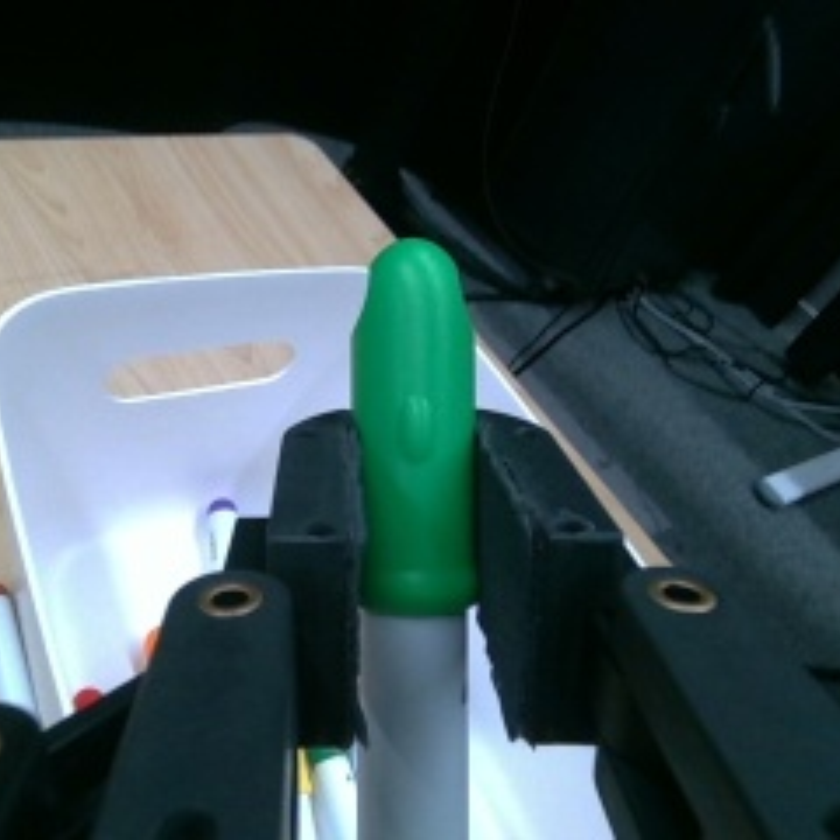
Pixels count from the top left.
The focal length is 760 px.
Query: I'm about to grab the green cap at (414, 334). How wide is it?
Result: Around 1.5 cm across.
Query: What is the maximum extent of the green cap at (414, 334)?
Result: I'd say 5.2 cm.
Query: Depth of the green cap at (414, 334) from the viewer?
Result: It's about 10.2 cm away.
